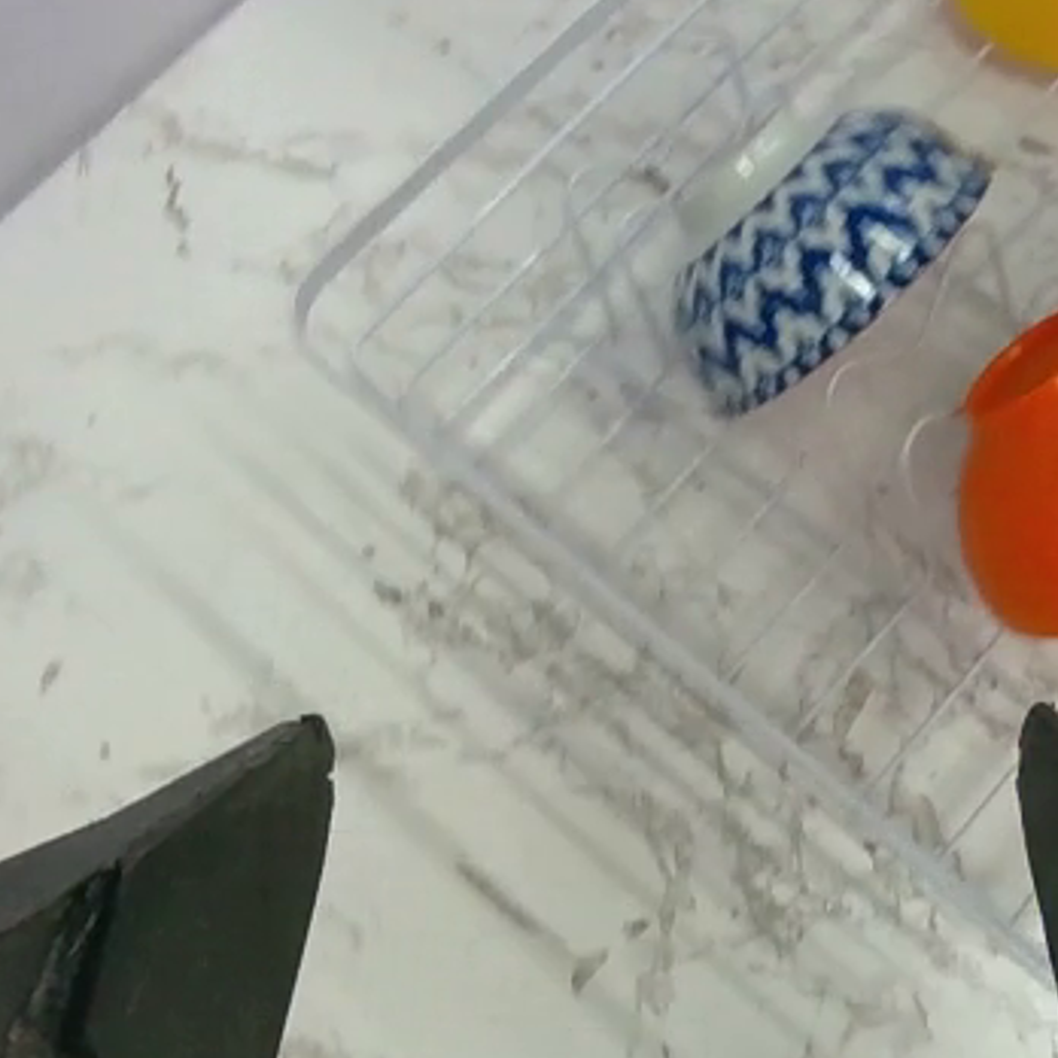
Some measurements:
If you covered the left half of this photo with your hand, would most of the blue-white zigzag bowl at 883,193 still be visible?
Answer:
Yes
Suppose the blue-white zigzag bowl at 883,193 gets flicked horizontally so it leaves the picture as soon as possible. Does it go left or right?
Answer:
Right
